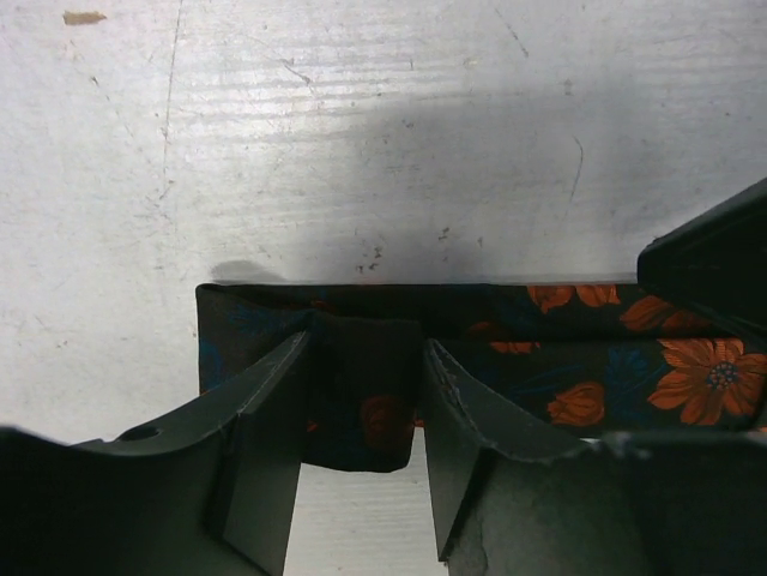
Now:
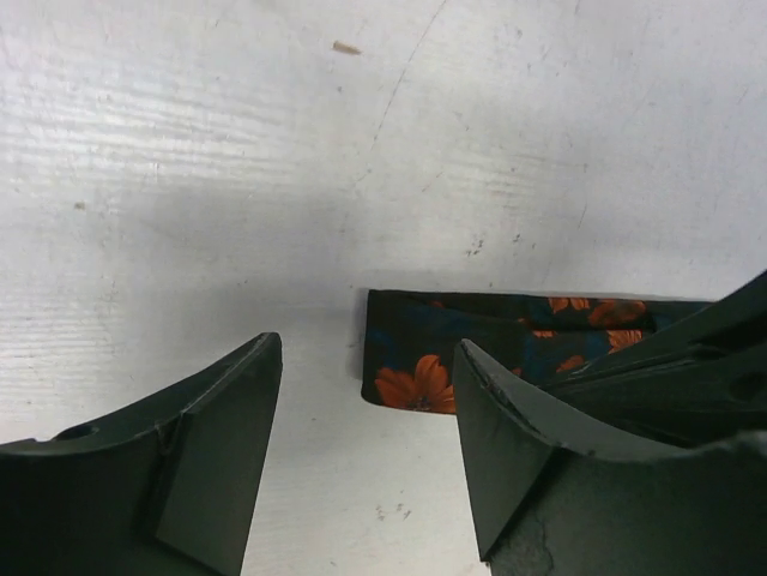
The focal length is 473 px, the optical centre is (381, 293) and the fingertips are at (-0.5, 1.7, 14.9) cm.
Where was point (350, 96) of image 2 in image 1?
[111, 83]
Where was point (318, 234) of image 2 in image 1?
[132, 279]
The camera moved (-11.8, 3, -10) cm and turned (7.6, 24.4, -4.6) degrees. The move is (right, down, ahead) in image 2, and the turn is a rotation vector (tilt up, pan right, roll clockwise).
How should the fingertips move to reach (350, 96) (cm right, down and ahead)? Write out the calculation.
In image 1: (111, 83)
Lens distortion: small
Without the rotation = (111, 83) rotated by (-7.6, -24.4, 4.6) degrees = (-207, 44)
Shift in x = -207 − 350 = -557 px
Pixels from centre = -207 − 381 = -588 px
Depth = (focal length × move right − pixels from centre × move ahead) ÷ shift = (473 × (-11.8) − (-588) × (-10)) ÷ (-557) = (-5581.4 − 5880) ÷ (-557) = -11461.4 ÷ (-557) = 20.6 cm
Right of the camera = (x − centre x) × depth ÷ focal length = (350 − 381) × 20.6 ÷ 473 = -1.4 cm
Down from the camera = (y − centre y) × depth ÷ focal length = (96 − 293) × 20.6 ÷ 473 = -8.6 cm
From the fingertips = (right, down, depth) − fingertips = (-1.4, -8.6, 20.6) − (-0.5, 1.7, 14.9) = (-0.9, -10.3, 5.7) cm
Between the fingers? no
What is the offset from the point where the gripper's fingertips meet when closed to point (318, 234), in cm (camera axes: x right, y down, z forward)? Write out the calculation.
In image 1: (132, 279)
Lens distortion: small
Without the rotation = (132, 279) rotated by (-7.6, -24.4, 4.6) degrees = (-229, 311)
Shift in x = -229 − 318 = -547 px
Pixels from centre = -229 − 381 = -610 px
Depth = (focal length × move right − pixels from centre × move ahead) ÷ shift = (473 × (-11.8) − (-610) × (-10)) ÷ (-547) = (-5581.4 − 6100) ÷ (-547) = -11681.4 ÷ (-547) = 21.4 cm
Right of the camera = (x − centre x) × depth ÷ focal length = (318 − 381) × 21.4 ÷ 473 = -2.9 cm
Down from the camera = (y − centre y) × depth ÷ focal length = (234 − 293) × 21.4 ÷ 473 = -2.7 cm
From the fingertips = (right, down, depth) − fingertips = (-2.9, -2.7, 21.4) − (-0.5, 1.7, 14.9) = (-2.4, -4.4, 6.5) cm
Between the fingers? no
